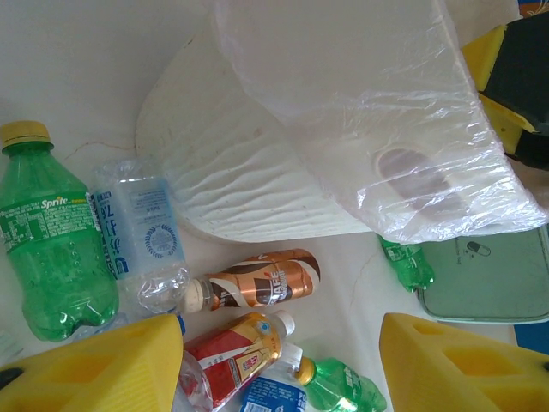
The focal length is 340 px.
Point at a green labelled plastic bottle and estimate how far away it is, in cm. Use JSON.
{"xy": [50, 229], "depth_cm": 22.8}
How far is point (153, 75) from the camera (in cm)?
37.4
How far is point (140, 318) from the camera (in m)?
0.279
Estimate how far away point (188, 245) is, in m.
0.360
